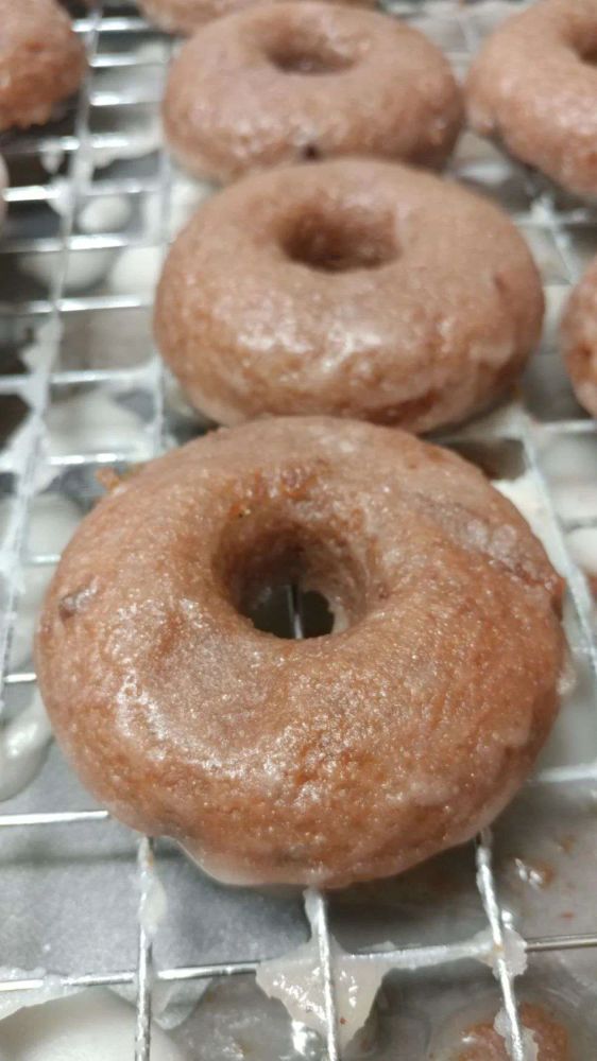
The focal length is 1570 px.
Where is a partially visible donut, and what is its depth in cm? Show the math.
Position in the image: (324, 701)
Edges: (35, 650), (562, 650)
Size in the image = 562 - 35 = 527 px
True size ~ 8.0 cm
Depth = focal length * true size / size in the image = 1570 * 8.0 / 527 = 23.8 cm
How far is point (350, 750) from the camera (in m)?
0.23
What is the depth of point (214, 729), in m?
0.23
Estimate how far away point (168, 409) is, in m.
0.32
